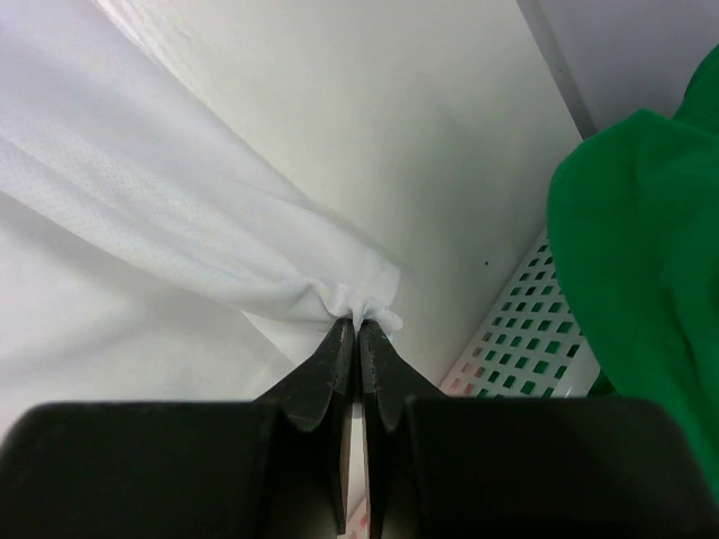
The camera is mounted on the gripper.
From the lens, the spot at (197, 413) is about 3.3 centimetres away.
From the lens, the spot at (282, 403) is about 7.8 centimetres away.
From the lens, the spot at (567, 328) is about 19.0 centimetres away.
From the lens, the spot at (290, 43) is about 20.3 centimetres away.
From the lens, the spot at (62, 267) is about 17.5 centimetres away.
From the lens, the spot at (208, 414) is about 3.3 centimetres away.
